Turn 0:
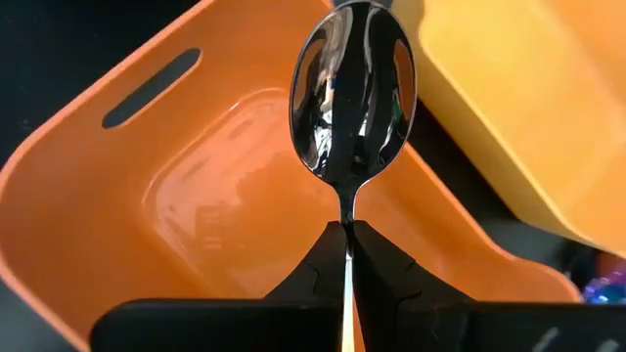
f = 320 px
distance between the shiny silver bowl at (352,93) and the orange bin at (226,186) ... 11 cm.
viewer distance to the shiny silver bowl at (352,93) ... 10 cm.
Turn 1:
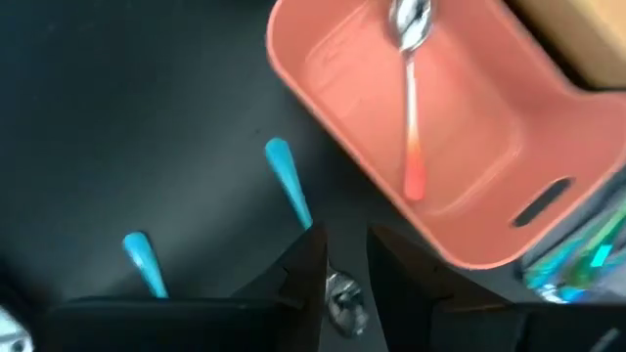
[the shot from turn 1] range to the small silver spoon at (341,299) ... 27 cm.
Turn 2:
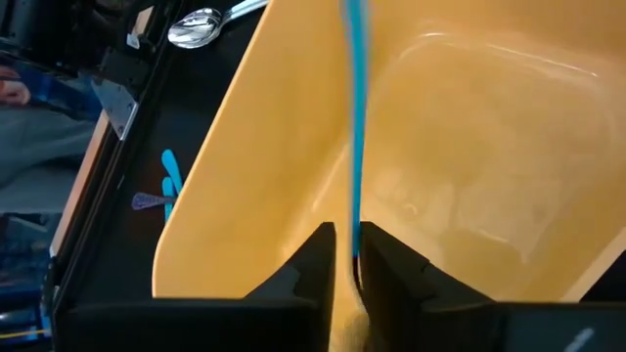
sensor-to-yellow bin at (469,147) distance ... 14 cm.
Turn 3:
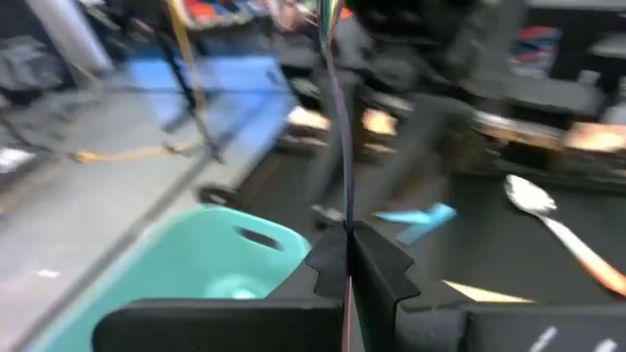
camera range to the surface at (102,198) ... 211 cm.
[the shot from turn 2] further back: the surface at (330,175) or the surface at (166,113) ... The surface at (166,113).
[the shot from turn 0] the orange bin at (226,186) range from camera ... 18 cm.
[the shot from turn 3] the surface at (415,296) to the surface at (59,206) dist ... 272 cm.
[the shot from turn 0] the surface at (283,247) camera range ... 19 cm.
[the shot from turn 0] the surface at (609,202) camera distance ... 20 cm.
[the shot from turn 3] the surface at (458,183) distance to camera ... 49 cm.
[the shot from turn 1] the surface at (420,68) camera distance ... 25 cm.
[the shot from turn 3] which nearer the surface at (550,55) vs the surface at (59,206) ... The surface at (550,55).
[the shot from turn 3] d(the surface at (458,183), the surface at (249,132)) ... 210 cm.
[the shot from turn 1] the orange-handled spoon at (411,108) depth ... 26 cm.
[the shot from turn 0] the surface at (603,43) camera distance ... 21 cm.
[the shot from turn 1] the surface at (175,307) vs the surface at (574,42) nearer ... The surface at (175,307).
